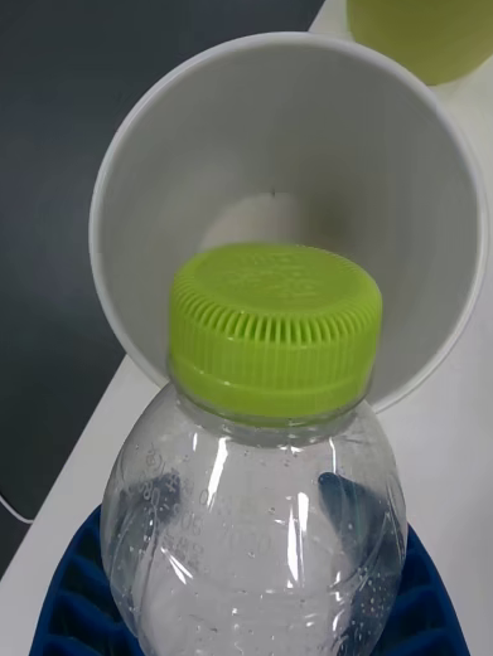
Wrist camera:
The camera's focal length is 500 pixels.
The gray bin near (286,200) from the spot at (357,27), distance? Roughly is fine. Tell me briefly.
Just about 17 cm.
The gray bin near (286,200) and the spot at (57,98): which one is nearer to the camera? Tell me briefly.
The gray bin near (286,200), it seems.
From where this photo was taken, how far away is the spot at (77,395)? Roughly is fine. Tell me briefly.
Around 122 cm.
